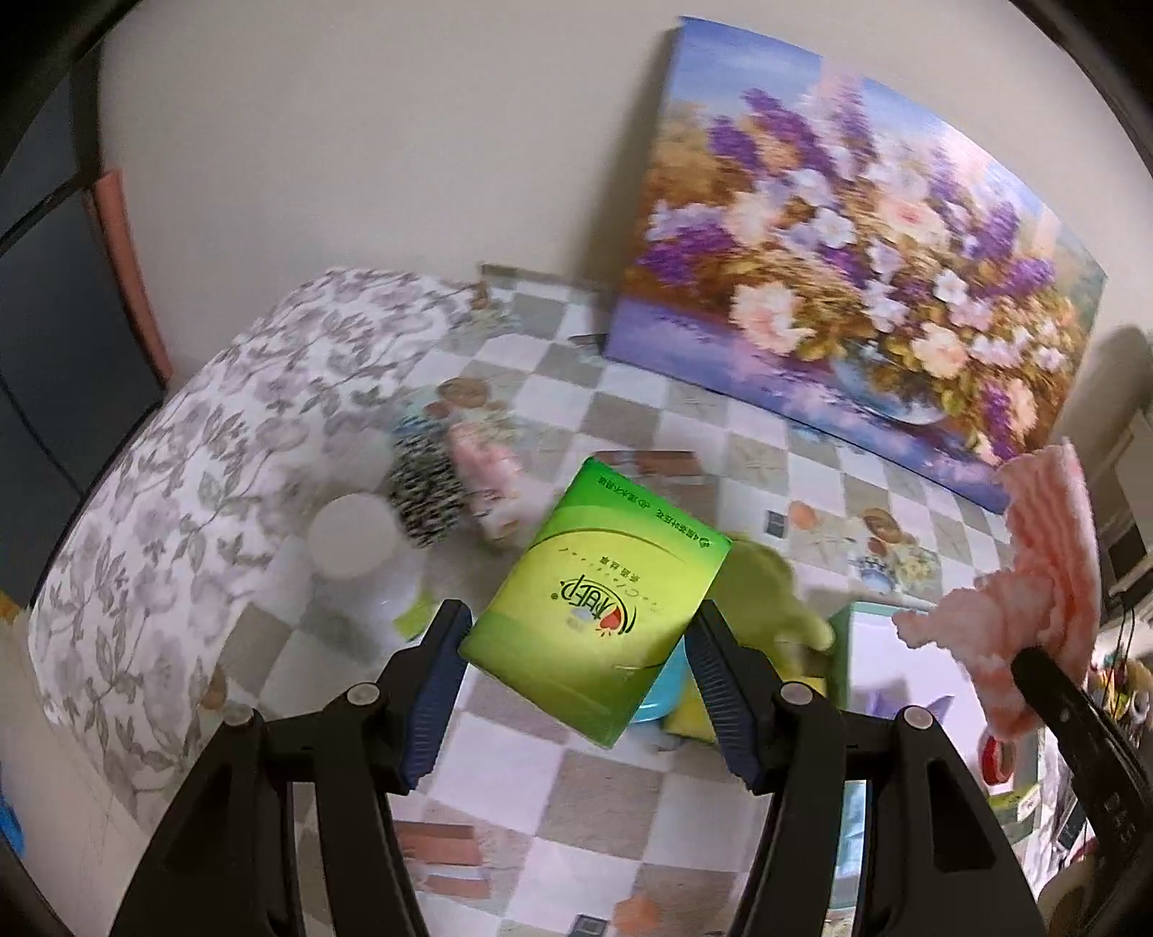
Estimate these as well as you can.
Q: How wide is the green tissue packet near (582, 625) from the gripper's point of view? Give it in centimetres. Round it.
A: 4
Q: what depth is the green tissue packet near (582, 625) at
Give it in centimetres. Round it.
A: 10
